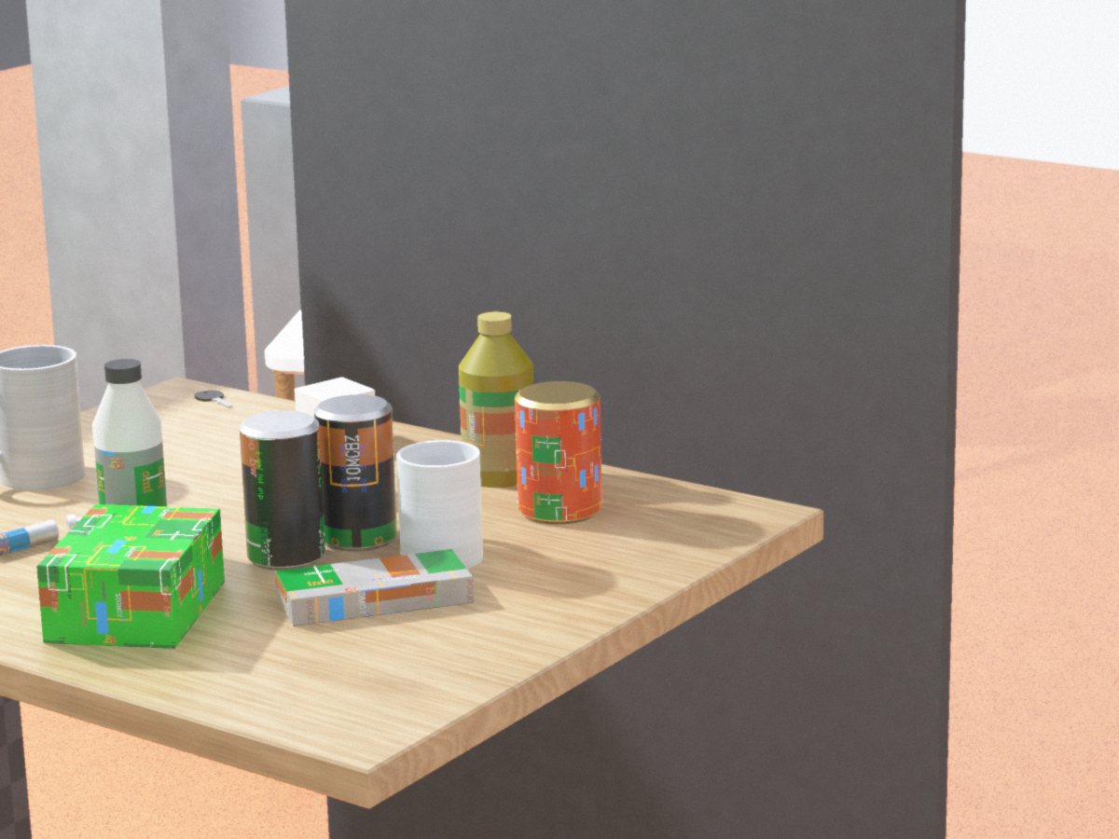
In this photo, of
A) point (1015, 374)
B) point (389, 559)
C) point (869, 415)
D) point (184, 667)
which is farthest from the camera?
point (1015, 374)

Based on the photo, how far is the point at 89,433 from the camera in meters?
2.651

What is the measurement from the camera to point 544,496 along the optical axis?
237.1cm

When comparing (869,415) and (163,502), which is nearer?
(163,502)

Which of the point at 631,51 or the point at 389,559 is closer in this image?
the point at 389,559

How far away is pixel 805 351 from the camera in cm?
262.4

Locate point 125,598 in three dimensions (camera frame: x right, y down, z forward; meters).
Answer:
(-0.337, 0.139, 2.125)

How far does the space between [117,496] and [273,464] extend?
0.141 meters

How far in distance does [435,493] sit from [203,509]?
0.625 feet

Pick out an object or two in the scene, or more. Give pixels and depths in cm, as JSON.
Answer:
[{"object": "bottle", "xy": [128, 441], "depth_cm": 227.4}, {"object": "key", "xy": [213, 397], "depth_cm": 274.5}]

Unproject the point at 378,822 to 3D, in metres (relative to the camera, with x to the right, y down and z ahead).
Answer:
(-0.208, 0.462, 3.134)

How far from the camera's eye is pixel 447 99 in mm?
2796

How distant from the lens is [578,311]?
9.088 ft

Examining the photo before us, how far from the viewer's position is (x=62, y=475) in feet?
8.205

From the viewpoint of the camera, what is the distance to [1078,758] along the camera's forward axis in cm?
354.4

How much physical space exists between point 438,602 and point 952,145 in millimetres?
659

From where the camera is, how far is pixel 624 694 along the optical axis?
9.414ft

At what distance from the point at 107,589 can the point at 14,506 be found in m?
0.362
